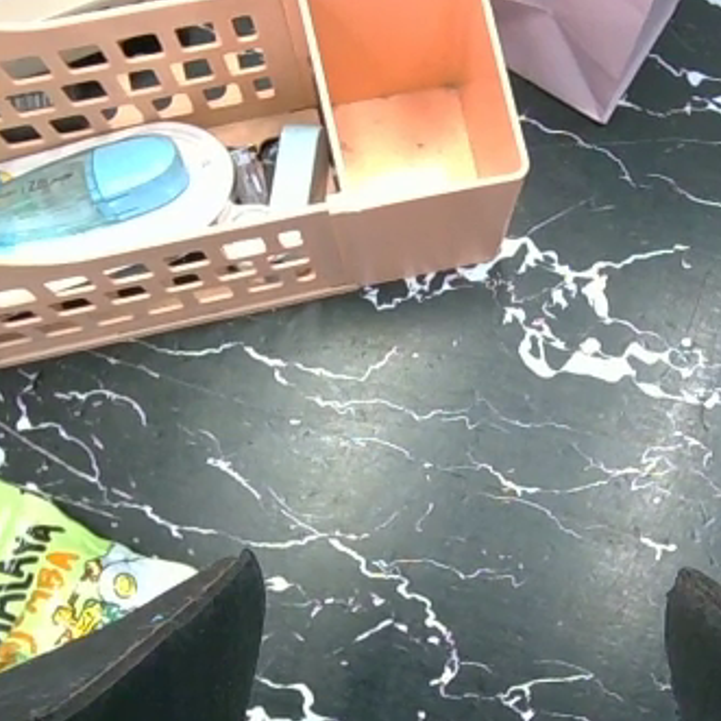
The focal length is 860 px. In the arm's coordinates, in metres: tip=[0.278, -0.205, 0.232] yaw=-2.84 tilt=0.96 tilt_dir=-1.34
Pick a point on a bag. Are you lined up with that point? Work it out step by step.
Bag: pixel (580, 14)
Where the gripper would land if lowered straight down: (418, 568)
Error right in the image ≈ 0.059 m
Error up in the image ≈ 0.214 m
Image right, in the arm's axes = (cos(yaw), sin(yaw)) = (cos(-2.84), sin(-2.84)) = (-0.955, -0.297)
Image up, in the arm's axes = (-sin(yaw), cos(yaw)) = (0.297, -0.955)
Move = error right × image right + error up × image up = 0.059 × (-0.955, -0.297) + 0.214 × (0.297, -0.955) = (0.007, -0.222) m
Goal = tip + move = (0.278, -0.205) + (0.007, -0.222) = (0.285, -0.427) m
Length of the move = √(0.007² + (-0.222)²) = 0.222 m
Lined up (within 0.02 m)? 0.222 ≥ 0.02, so no
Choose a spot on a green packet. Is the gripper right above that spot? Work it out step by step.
Green packet: pixel (22, 582)
Where the gripper would land if lowered straight down: (418, 568)
Error right in the image ≈ -0.158 m
Error up in the image ≈ -0.005 m
Image right, in the arm's axes = (cos(yaw), sin(yaw)) = (cos(-2.84), sin(-2.84)) = (-0.955, -0.297)
Image up, in the arm's axes = (-sin(yaw), cos(yaw)) = (0.297, -0.955)
Move = error right × image right + error up × image up = -0.158 × (-0.955, -0.297) + (-0.005) × (0.297, -0.955) = (0.149, 0.052) m
Goal = tip + move = (0.278, -0.205) + (0.149, 0.052) = (0.427, -0.153) m
Length of the move = √(0.149² + 0.052²) = 0.158 m
Lined up (within 0.02 m)? 0.158 ≥ 0.02, so no
